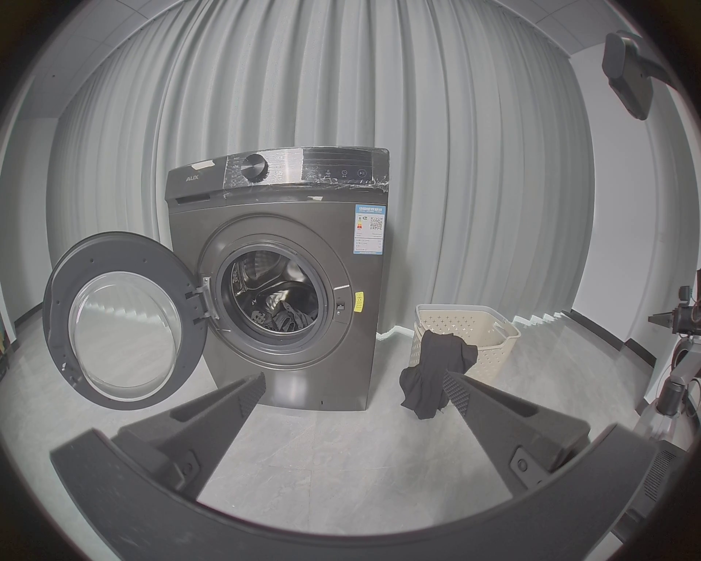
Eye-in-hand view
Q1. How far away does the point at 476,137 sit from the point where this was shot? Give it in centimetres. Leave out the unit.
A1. 78.2

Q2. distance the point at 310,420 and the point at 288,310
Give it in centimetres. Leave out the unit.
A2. 43.0

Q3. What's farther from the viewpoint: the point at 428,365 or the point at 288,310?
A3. point at 288,310

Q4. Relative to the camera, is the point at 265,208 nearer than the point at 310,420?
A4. yes

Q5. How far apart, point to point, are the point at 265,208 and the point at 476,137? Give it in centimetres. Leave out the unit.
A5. 116.9

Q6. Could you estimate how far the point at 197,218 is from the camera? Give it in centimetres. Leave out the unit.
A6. 39.7

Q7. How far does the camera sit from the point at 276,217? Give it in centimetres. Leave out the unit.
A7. 41.1

